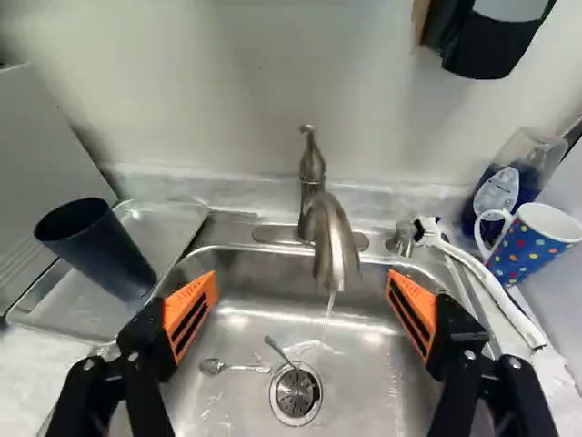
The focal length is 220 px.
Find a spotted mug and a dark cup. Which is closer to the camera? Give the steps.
Spotted mug: at (526, 248), depth ≈ 33.3 cm
Dark cup: at (95, 248), depth ≈ 29.0 cm
Comparison: 29.0 < 33.3
Answer: dark cup
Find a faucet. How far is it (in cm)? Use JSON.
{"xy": [336, 240], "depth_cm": 22.2}
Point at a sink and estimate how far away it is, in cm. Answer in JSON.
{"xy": [377, 365], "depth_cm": 48.1}
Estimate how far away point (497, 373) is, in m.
0.099
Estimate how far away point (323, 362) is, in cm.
48.8
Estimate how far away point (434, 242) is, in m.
0.460
